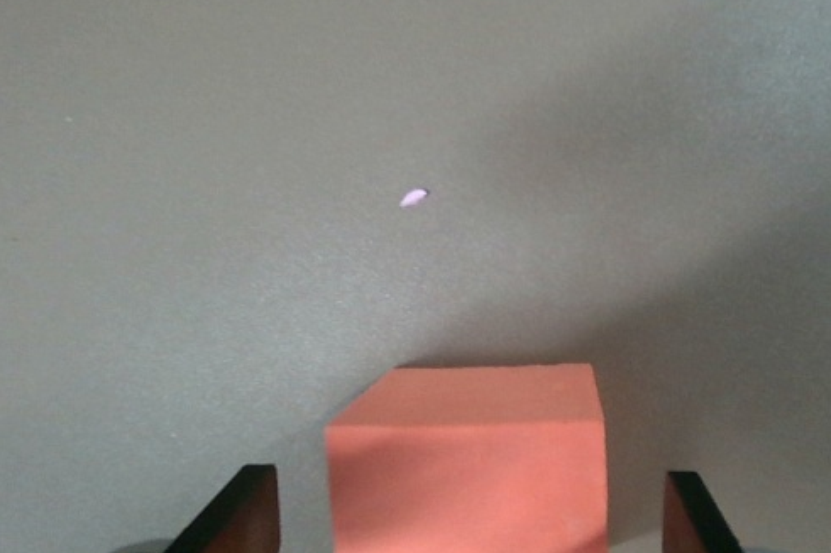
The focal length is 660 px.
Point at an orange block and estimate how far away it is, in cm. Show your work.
Location: (467, 472)
Edge pixels: (332, 517), (604, 507)
Size in the image = √((604 − 332)² + (517 − 507)²) = 272 px
Actual size ≈ 6.1 cm
Depth = focal length × actual size / size in the image = 660 × 6.1 / 272 = 14.8 cm
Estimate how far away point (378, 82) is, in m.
0.202
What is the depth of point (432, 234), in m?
0.203
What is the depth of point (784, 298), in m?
0.197
